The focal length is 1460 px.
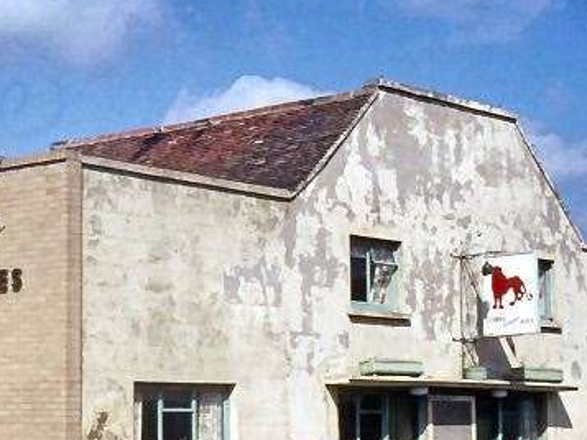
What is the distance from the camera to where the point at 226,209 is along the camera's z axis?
67.9 feet

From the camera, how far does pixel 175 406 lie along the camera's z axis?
19.9 metres

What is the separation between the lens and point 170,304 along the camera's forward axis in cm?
1968

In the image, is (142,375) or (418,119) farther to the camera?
(418,119)

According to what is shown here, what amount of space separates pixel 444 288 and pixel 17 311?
8488 millimetres

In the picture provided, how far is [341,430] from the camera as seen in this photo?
22.4m

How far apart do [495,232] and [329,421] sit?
5.97 metres

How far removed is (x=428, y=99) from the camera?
2510 cm

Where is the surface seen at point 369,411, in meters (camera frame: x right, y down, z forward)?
(1.20, 3.03, 23.08)

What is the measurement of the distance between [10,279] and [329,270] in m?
5.41

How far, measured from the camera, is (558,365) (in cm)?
2739

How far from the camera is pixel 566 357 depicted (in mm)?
27692

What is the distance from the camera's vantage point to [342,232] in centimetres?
2263

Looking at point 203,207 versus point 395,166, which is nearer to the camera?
point 203,207

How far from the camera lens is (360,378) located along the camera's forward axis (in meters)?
22.0

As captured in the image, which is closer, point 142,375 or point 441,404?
point 142,375

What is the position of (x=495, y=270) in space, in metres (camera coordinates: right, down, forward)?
(3.41, 0.85, 24.89)

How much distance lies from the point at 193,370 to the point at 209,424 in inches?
36.6

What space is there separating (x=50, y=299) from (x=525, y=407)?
1134cm

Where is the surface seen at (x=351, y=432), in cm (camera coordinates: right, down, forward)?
(90, 331, 2262)

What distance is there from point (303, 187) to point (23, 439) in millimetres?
5984
